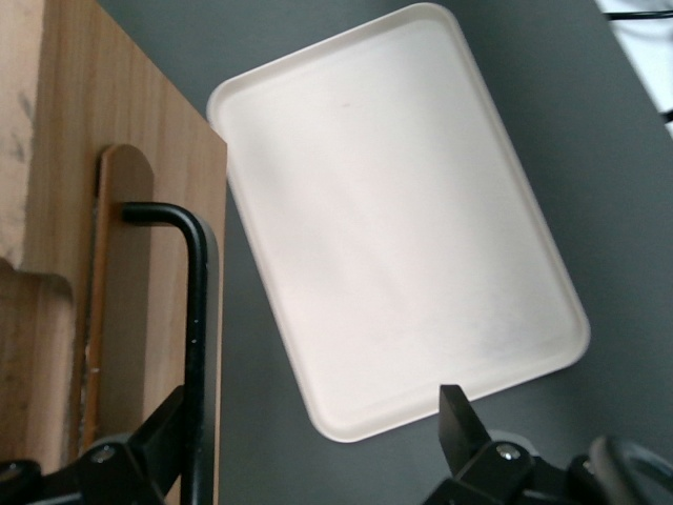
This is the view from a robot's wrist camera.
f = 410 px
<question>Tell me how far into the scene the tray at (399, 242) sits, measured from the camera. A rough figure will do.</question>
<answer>40cm</answer>
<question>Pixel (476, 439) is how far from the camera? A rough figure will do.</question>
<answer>10cm</answer>
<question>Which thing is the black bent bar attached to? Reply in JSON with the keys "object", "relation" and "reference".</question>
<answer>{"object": "black bent bar", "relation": "on", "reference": "wooden box or cabinet"}</answer>
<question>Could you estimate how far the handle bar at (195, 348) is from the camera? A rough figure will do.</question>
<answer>13cm</answer>
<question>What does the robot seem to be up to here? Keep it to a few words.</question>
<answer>possibly gripping a wooden box's handle</answer>
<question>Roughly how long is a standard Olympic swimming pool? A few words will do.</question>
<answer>50 metres</answer>
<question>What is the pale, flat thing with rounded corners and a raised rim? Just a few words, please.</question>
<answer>an empty white tray</answer>
